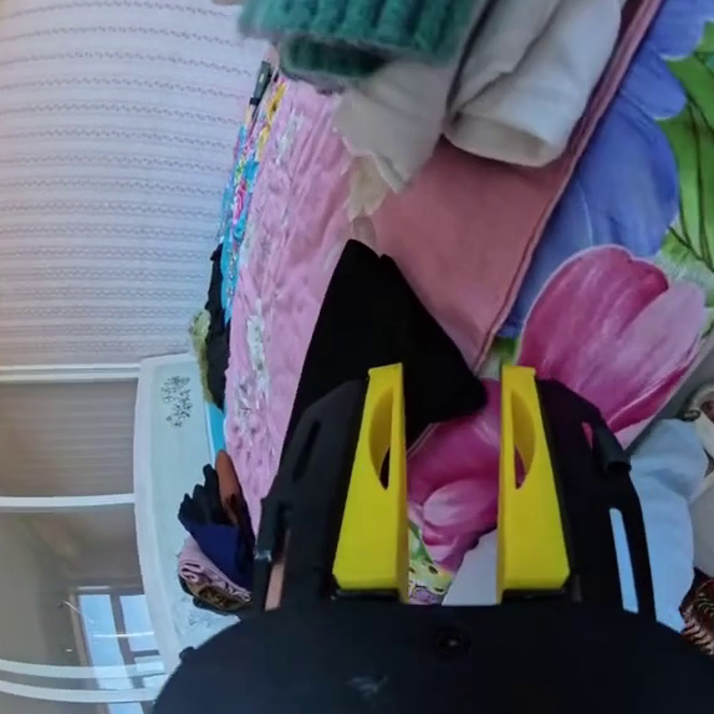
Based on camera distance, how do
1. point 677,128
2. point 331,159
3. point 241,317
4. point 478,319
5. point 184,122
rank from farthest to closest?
1. point 184,122
2. point 241,317
3. point 331,159
4. point 478,319
5. point 677,128

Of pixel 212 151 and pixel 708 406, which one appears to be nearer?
pixel 708 406

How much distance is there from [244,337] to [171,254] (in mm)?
1472

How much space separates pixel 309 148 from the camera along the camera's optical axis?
1.310ft

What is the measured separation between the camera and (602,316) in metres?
0.117

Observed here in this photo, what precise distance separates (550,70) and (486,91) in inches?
1.00

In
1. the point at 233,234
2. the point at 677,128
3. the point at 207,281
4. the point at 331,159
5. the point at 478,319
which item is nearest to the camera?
the point at 677,128

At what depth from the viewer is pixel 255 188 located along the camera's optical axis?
779 millimetres

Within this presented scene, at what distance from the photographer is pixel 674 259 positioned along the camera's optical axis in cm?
9.1

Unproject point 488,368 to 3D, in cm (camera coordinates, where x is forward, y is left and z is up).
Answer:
(16.4, -6.4, -0.6)

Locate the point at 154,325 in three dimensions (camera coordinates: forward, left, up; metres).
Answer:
(2.086, 1.290, 0.200)

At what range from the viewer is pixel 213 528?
3.003 feet

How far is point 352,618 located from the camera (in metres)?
0.048

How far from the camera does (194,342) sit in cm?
166.1

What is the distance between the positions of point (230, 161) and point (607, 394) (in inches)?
80.57

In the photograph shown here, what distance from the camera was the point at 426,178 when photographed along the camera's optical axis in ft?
0.587

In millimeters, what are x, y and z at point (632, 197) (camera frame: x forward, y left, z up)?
(93, -97, 62)

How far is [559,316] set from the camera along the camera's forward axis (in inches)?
5.05

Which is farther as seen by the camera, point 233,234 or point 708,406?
point 233,234

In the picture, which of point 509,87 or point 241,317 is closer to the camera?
point 509,87

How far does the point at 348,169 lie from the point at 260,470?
59.5cm

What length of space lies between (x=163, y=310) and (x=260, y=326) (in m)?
1.787

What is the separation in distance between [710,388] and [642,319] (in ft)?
1.672
